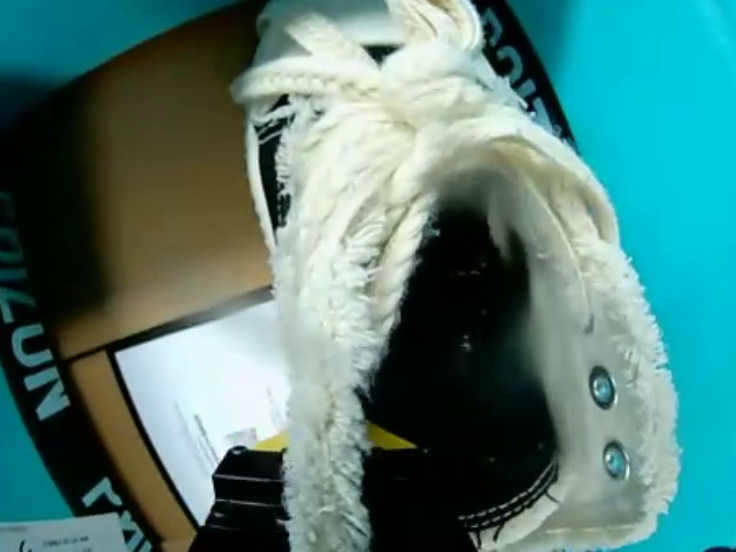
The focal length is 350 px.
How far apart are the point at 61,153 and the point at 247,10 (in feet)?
0.382

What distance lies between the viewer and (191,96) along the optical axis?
125 millimetres

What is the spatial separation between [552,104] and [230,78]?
136mm

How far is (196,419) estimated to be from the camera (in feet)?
0.432

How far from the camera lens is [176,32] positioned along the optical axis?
12.1cm

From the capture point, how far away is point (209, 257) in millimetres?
130

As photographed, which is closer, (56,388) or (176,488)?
(56,388)

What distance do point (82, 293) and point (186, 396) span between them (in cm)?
7.0

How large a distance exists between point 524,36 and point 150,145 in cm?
16.9

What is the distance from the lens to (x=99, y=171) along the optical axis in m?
0.120

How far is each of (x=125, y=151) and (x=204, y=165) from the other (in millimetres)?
42

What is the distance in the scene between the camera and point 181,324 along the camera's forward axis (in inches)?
5.09

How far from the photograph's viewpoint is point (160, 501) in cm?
12.9

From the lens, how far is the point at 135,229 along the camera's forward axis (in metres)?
0.125

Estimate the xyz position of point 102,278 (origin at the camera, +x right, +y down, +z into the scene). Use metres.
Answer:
(-0.118, 0.000, 0.123)

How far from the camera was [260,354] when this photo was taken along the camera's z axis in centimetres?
13.4

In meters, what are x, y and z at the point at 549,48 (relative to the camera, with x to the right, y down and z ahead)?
(0.075, -0.091, 0.103)

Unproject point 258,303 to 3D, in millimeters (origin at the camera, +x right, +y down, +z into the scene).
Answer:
(-43, 11, 133)

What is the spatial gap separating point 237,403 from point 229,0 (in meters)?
0.186
